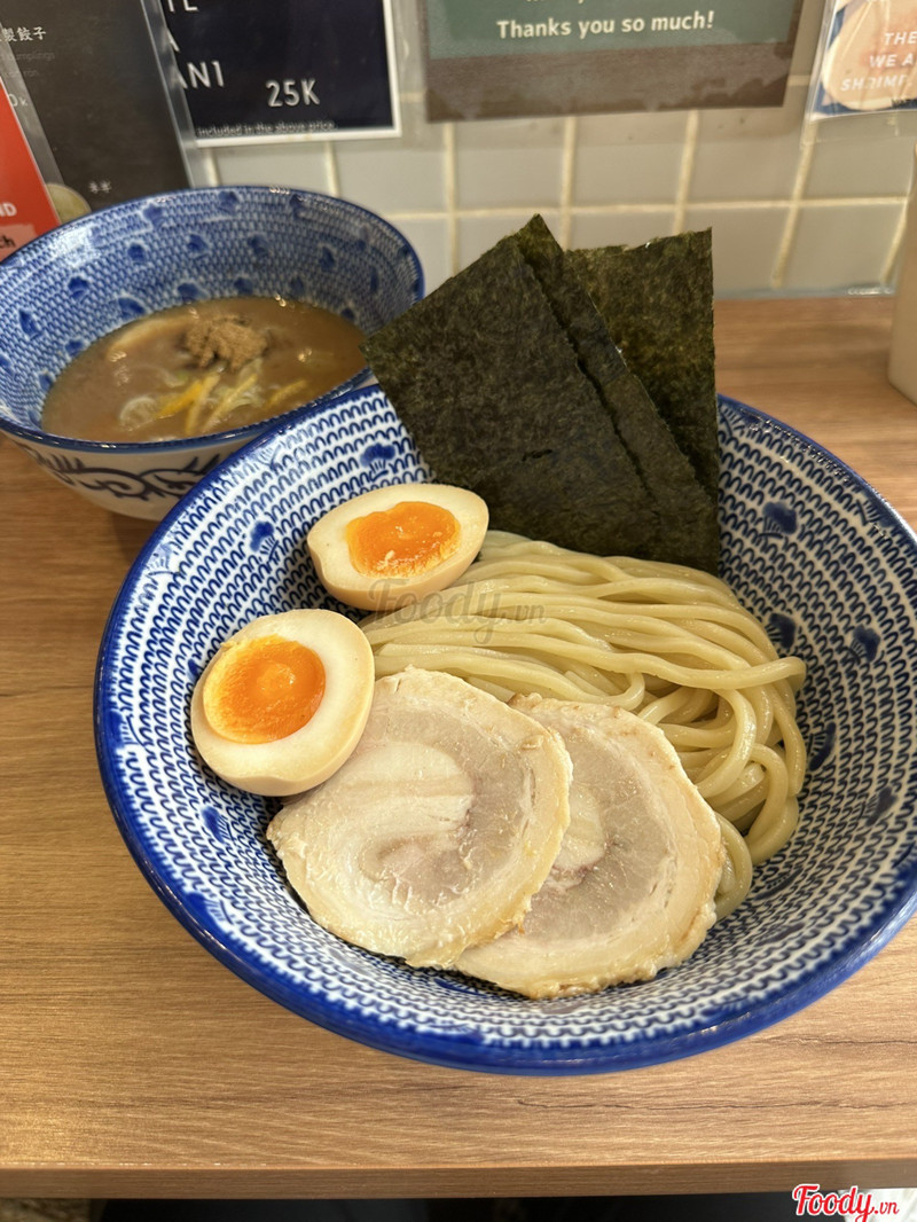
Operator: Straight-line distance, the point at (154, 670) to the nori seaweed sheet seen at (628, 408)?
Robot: Approximately 16.7 cm.
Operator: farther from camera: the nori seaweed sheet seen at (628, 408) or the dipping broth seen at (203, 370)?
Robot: The dipping broth.
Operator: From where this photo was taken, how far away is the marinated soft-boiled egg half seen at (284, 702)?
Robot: Approximately 32.0 cm.
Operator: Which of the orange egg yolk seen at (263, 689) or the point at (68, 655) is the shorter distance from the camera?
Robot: The orange egg yolk seen at (263, 689).
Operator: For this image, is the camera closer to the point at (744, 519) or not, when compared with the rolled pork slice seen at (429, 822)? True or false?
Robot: False.
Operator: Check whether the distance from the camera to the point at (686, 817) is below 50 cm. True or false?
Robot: True.
